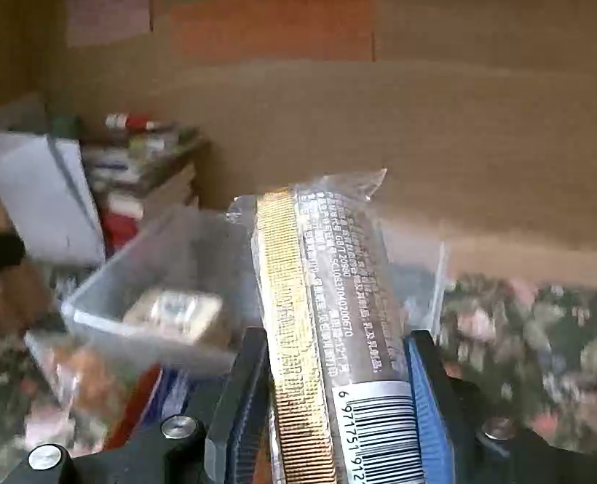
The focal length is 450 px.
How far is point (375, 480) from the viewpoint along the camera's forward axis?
90 mm

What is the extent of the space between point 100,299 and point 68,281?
100 mm

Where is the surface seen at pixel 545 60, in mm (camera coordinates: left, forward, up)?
(-190, 291, 142)

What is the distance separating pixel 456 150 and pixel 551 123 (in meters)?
0.086

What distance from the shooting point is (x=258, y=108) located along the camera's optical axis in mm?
422

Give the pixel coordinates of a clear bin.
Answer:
(151,313)

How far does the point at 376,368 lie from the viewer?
104 millimetres

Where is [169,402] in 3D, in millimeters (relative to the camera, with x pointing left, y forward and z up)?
(70, 222, -85)

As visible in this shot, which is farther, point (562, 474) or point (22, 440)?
point (22, 440)

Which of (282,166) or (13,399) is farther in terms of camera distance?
(282,166)

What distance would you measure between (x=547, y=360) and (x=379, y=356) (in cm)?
28.1

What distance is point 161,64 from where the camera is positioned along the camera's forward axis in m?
0.438

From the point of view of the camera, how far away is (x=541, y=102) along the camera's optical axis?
0.310m

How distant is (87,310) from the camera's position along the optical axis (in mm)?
311

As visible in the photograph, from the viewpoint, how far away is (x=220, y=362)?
0.255 m

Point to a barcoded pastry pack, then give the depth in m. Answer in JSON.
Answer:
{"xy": [347, 349], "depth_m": 0.106}

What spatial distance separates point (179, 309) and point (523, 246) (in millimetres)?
303

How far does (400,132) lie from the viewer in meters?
0.378

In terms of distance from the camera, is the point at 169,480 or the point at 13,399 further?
the point at 13,399
